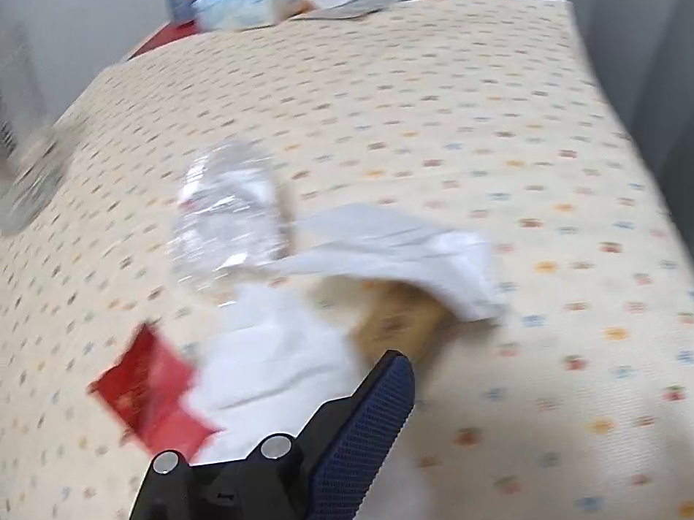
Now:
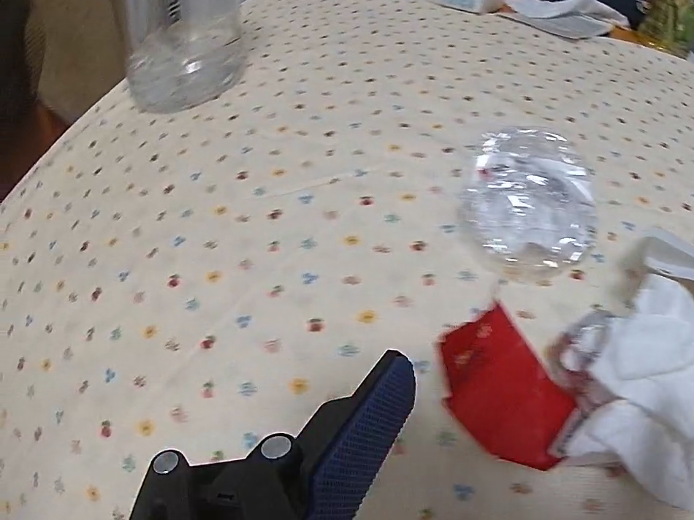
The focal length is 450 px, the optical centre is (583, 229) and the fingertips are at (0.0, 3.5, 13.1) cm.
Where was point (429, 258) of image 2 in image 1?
[160, 303]
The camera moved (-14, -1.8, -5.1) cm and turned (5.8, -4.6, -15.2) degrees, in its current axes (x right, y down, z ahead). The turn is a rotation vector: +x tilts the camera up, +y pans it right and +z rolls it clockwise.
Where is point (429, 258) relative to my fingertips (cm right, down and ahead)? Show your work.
Same point in image 1: (160, 303)
Lens distortion: too large to triangulate
Depth ≈ 22.4 cm
Right of the camera ≈ -8.0 cm
Down from the camera ≈ 1.5 cm
Offset = (right, down, depth) - fingertips = (-8.0, 1.5, 22.4) - (0.0, 3.5, 13.1) = (-8.0, -2.0, 9.3) cm
Is that point where the fingertips would close? no
